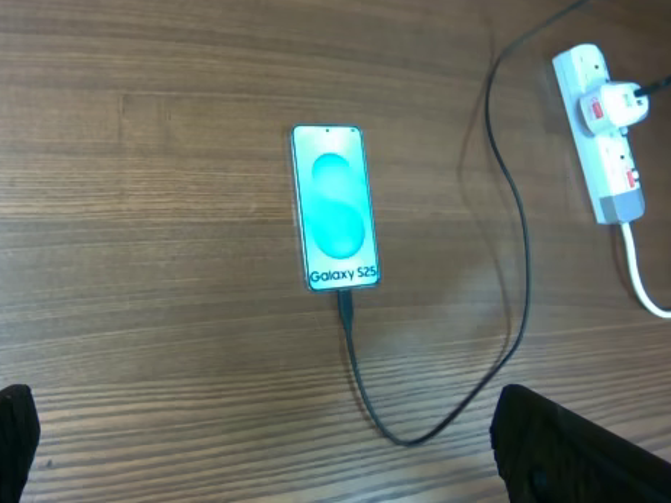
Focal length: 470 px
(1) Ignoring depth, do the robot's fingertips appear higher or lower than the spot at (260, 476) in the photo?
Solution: In the photo, the robot's fingertips appear higher than the spot at (260, 476).
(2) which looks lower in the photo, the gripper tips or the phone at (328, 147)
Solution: The gripper tips are lower in the photo.
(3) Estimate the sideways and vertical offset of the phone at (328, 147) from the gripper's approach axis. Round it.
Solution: You'd move 5 cm right and 4 cm down.
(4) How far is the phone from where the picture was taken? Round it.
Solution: About 42 cm from the camera.
